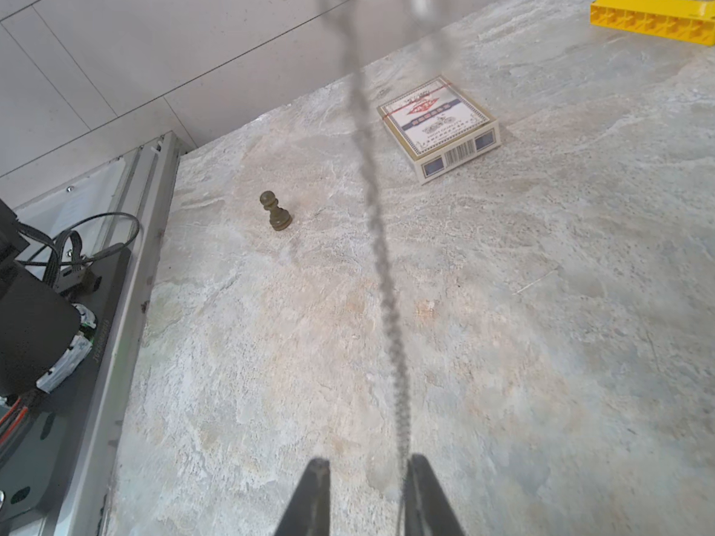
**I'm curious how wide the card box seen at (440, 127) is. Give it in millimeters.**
63 millimeters

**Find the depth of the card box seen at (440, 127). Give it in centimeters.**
About 29.0 centimeters.

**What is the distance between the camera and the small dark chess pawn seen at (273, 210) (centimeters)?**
30.4 centimeters, roughly.

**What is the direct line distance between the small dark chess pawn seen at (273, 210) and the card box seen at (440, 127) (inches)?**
They're about 5.3 inches apart.

